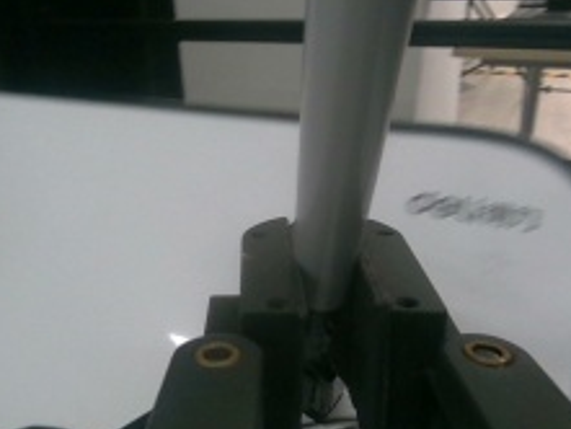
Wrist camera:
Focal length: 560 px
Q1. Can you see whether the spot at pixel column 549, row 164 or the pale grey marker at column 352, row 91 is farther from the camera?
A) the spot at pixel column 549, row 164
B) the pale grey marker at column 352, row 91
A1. A)

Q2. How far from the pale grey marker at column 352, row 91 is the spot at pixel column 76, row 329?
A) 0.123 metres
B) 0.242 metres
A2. A)

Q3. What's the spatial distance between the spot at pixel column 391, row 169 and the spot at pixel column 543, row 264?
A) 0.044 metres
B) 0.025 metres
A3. A)

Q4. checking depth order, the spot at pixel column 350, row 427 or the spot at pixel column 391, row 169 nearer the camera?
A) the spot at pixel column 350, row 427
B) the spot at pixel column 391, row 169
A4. A)

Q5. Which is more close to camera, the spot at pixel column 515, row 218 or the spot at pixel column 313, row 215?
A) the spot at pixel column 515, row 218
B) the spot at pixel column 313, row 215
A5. B)

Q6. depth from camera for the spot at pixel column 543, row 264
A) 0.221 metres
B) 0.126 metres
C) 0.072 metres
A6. B)

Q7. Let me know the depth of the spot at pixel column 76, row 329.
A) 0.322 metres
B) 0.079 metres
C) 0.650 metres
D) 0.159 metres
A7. D)

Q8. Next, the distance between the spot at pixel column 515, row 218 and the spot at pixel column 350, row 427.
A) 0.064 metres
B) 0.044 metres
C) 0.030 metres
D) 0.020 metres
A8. A)

